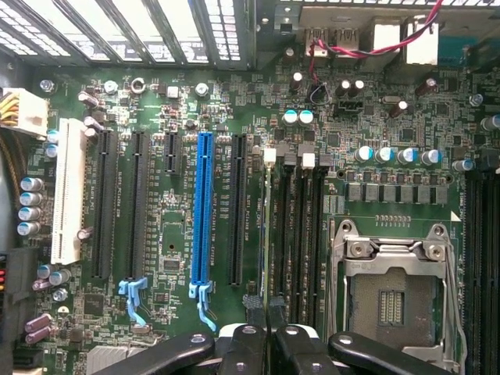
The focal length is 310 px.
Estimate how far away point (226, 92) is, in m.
0.194
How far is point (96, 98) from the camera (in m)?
0.194
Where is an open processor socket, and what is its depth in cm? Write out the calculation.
Pixel: (391, 292)
Edges: (330, 293), (456, 296)
Size in pixels = sqrt((456 - 330)**2 + (296 - 293)**2) = 126 px
Actual size ~ 7.5 cm
Distance = focal length * actual size / size in pixels = 310 * 7.5 / 126 = 18.5 cm
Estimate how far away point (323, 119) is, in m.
0.192
